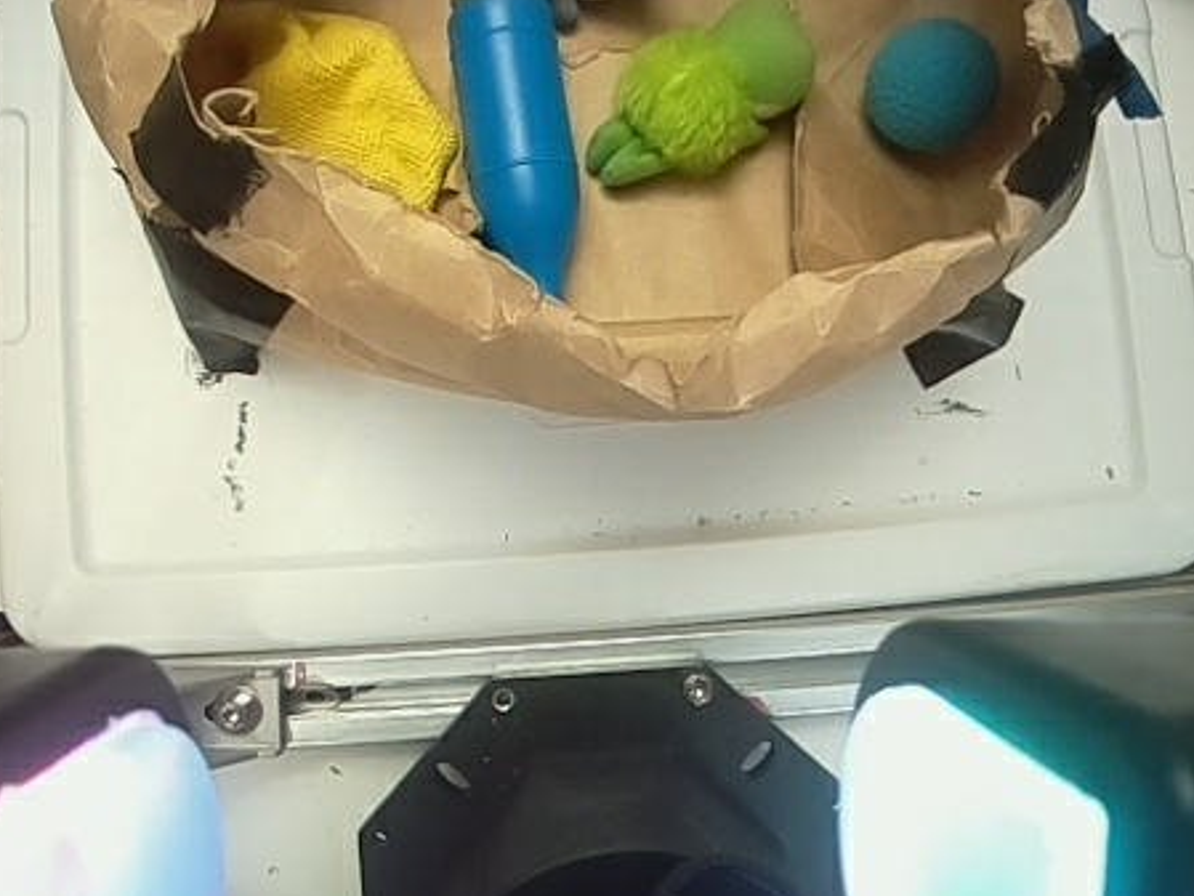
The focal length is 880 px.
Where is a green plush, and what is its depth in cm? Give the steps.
Position in the image: (703, 94)
Endpoints: (587, 154), (809, 44)
Size in pixels = √((809 − 587)² + (154 − 44)²) = 248 px
True size ≈ 7.4 cm
Depth = focal length × true size / size in pixels = 880 × 7.4 / 248 = 26.3 cm
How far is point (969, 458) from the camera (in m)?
0.280
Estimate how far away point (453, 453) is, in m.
0.286
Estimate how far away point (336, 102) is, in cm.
27.1
